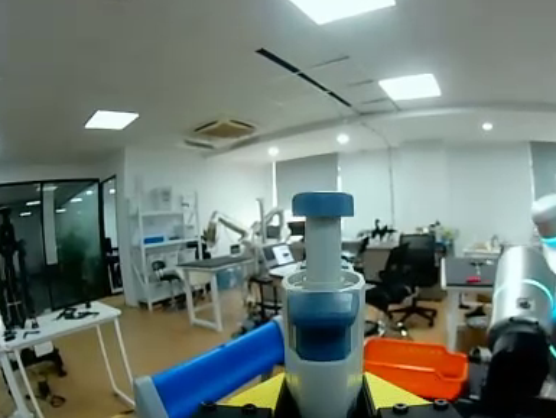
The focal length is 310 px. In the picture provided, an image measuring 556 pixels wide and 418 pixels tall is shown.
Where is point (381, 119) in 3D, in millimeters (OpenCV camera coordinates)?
(1375, -1276, 3943)

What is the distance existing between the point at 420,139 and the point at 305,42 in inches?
138.01

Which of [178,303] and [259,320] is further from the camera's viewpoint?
[178,303]

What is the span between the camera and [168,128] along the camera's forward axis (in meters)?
4.12

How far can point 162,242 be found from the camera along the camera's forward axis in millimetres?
4568

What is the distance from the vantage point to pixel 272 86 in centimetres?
313.8

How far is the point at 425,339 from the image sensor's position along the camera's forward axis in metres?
2.44

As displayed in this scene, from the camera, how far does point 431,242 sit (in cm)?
328.8

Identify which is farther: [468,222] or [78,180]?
[78,180]

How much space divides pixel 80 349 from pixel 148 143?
10.628ft

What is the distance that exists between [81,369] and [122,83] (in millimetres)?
2713

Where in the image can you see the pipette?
[322,334]

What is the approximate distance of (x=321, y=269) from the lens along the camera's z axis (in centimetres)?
9.6

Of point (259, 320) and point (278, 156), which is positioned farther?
point (278, 156)

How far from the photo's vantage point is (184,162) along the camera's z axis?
17.682 feet

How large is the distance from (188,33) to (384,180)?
4410 millimetres

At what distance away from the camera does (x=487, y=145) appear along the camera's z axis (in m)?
4.33

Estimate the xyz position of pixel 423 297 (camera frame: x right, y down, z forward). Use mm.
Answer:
(1980, 1167, 3716)
